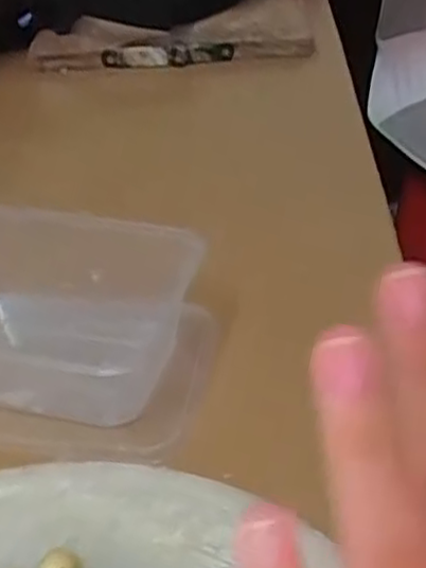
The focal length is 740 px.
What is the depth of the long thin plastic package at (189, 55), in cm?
76.4
